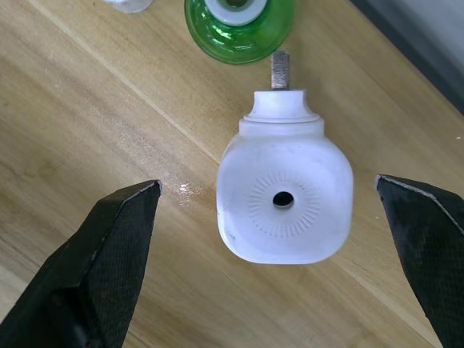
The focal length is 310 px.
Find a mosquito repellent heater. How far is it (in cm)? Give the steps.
Position in the image: (285, 201)
Endpoints: (284, 53), (284, 263)
Span in the image = 263 - 53 = 210 px
Real span: about 7.9 cm
Depth = focal length * real span / span in the image = 310 * 7.9 / 210 = 11.7 cm
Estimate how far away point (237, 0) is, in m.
0.112
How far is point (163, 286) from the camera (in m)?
0.165
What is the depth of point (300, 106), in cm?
10.8
